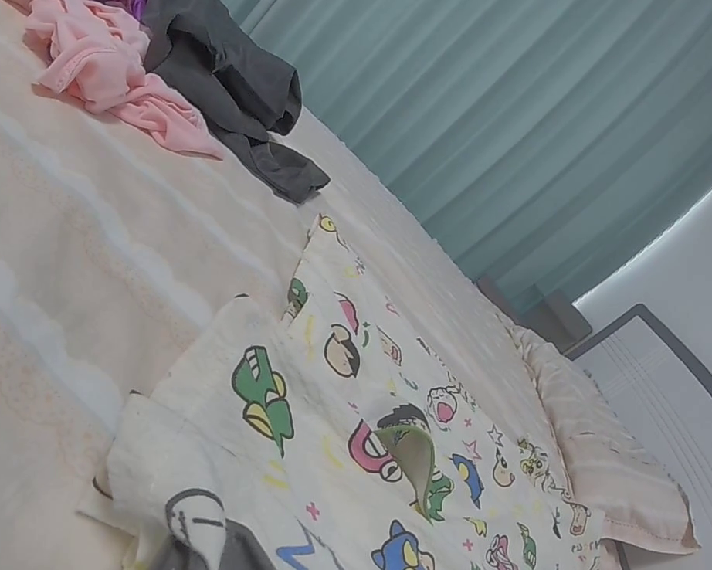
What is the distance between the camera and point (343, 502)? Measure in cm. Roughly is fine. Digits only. 17
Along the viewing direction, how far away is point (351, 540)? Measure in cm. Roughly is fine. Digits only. 16
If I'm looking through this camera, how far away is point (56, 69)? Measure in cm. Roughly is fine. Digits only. 19
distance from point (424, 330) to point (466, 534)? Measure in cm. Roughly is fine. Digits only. 26
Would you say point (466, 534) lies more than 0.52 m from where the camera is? No
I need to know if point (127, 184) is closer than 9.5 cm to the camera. No
